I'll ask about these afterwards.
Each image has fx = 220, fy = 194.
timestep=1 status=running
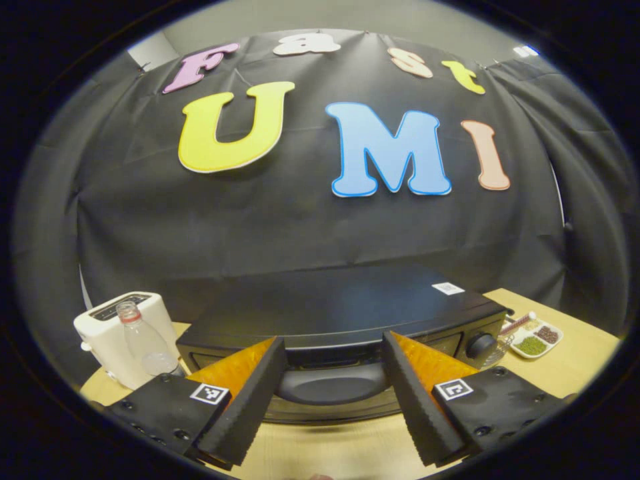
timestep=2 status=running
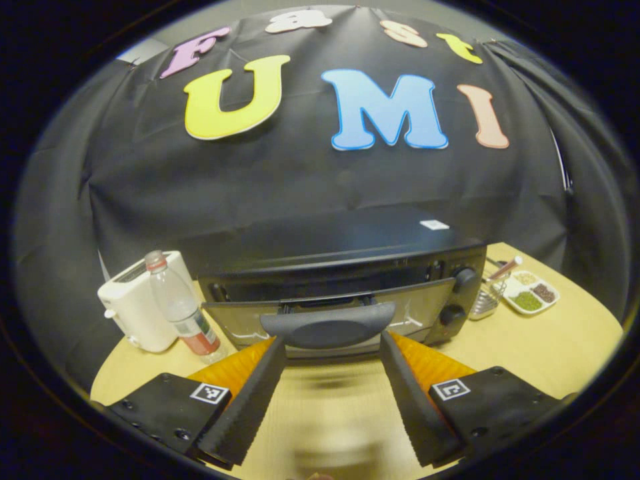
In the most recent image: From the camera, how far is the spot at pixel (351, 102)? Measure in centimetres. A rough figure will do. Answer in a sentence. The spot at pixel (351, 102) lies at roughly 48 centimeters from the camera.
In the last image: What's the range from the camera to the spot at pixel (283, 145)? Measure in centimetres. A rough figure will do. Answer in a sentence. Relative to the camera, the spot at pixel (283, 145) sits at a depth of 52 centimeters.
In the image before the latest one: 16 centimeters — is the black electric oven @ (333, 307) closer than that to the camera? No.
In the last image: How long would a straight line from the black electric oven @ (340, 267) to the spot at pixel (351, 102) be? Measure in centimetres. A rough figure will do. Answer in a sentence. Measured point to point, the black electric oven @ (340, 267) and the spot at pixel (351, 102) are 55 centimeters apart.
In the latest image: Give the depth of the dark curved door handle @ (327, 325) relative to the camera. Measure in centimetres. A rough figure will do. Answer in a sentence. Seen from the camera, the dark curved door handle @ (327, 325) lies at a depth of 14 centimeters.
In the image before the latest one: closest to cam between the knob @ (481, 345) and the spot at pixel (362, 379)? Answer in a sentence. In the depth comparison of the knob @ (481, 345) and the spot at pixel (362, 379), the closer one is the spot at pixel (362, 379).
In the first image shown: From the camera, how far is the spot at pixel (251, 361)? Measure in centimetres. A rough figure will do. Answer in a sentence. The camera sees the spot at pixel (251, 361) at a depth of 10 centimeters.
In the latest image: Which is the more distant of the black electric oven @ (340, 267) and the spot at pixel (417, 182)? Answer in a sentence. Between the spot at pixel (417, 182) and the black electric oven @ (340, 267), the one that lies farther from the camera is the spot at pixel (417, 182).
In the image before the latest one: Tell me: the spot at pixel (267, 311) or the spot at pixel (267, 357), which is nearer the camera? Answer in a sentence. Comparing the spot at pixel (267, 311) with the spot at pixel (267, 357), the nearer to the camera is the spot at pixel (267, 357).
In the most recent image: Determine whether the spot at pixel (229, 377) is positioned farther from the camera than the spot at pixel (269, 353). No.
